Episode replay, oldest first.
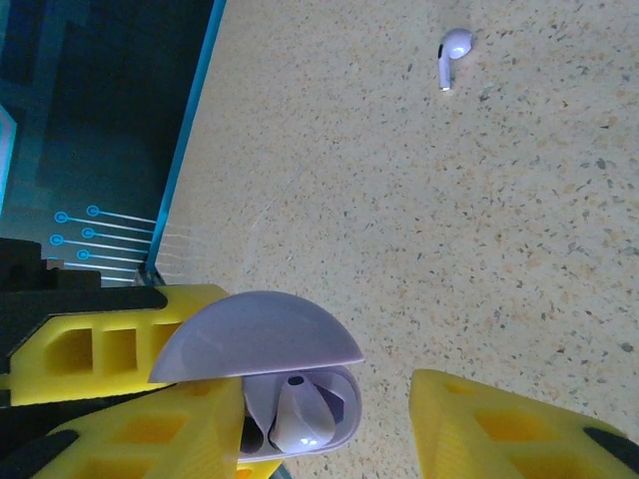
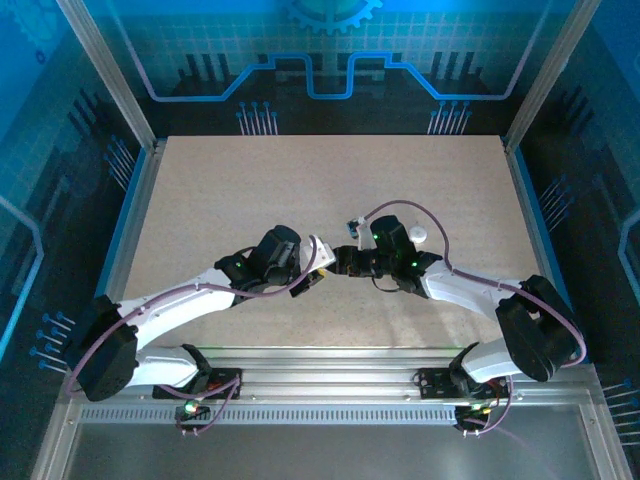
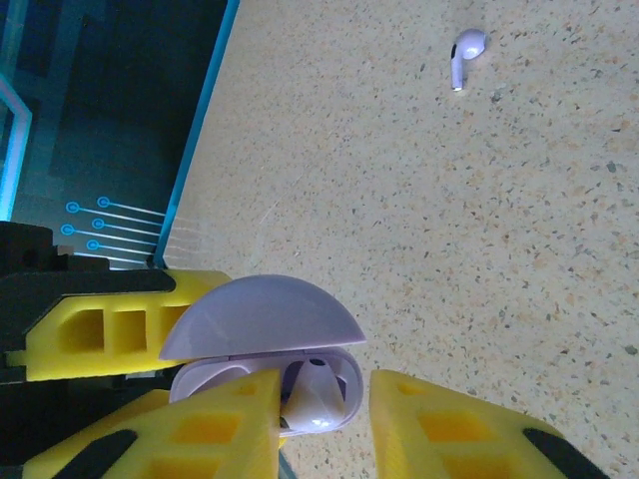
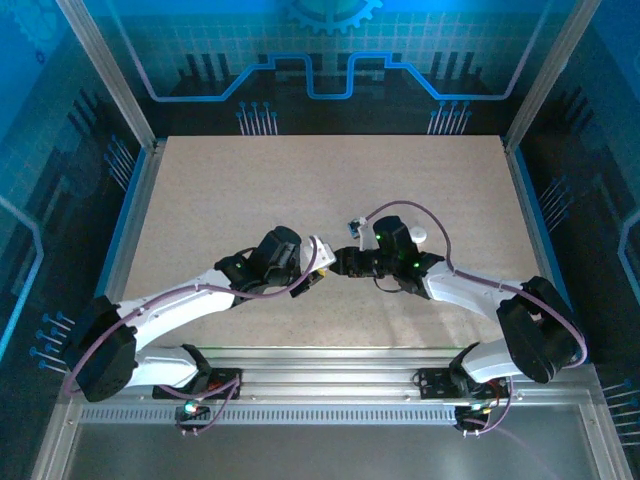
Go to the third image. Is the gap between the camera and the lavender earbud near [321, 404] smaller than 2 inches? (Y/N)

N

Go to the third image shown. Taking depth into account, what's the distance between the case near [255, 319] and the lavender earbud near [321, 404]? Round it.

About 1 inch, straight-line.

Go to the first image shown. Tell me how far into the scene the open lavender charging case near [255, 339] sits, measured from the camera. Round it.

Roughly 3 inches.

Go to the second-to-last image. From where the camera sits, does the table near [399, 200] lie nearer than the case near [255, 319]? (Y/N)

N

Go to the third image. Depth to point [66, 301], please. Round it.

Roughly 4 inches.

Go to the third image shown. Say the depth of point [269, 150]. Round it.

Around 16 inches.

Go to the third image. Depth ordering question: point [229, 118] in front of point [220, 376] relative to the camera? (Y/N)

N

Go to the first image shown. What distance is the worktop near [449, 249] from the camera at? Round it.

That's 8 inches.

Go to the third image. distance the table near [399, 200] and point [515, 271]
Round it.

The distance is about 3 inches.

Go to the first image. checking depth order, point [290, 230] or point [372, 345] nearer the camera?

Point [372, 345].

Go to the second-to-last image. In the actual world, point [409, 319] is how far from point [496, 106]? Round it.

Approximately 5 inches.

